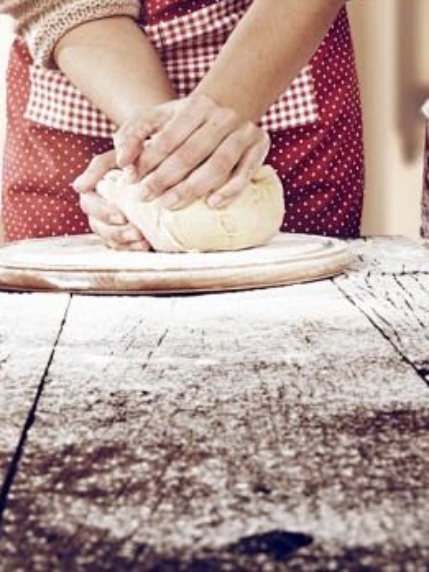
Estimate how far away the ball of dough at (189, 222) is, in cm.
118.0
